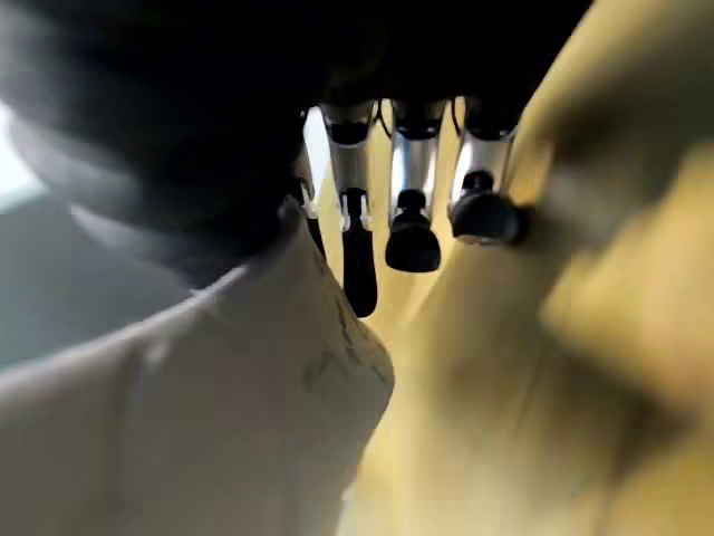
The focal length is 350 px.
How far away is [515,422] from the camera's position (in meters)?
0.099

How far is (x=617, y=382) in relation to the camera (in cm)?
7.6

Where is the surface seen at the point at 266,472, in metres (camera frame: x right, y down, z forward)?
(-0.016, 0.041, 0.076)

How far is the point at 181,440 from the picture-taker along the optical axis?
0.208 feet

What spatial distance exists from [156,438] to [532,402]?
0.297 ft

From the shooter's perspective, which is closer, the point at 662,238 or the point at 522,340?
the point at 662,238

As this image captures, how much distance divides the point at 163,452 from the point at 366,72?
7.6 cm

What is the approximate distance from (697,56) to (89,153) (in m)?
0.120

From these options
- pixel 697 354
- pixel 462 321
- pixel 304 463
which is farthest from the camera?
pixel 462 321

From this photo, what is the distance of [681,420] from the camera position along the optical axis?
2.54 inches

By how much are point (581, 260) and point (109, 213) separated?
10.8cm

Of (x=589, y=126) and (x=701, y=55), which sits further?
(x=589, y=126)

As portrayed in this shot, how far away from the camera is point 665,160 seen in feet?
0.245

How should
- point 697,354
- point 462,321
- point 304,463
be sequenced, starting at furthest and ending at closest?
point 462,321, point 304,463, point 697,354

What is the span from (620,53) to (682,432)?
9.0 centimetres

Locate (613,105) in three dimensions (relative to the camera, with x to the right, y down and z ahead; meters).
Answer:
(0.069, -0.045, 0.089)

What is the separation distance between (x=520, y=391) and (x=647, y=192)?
58 millimetres

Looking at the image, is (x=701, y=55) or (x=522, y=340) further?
(x=522, y=340)

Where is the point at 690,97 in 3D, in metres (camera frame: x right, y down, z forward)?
(0.072, -0.039, 0.071)

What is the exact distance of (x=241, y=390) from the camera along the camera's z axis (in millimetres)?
70

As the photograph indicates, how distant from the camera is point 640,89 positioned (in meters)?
0.082

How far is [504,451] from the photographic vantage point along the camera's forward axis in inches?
3.91

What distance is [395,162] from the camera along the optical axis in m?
0.152
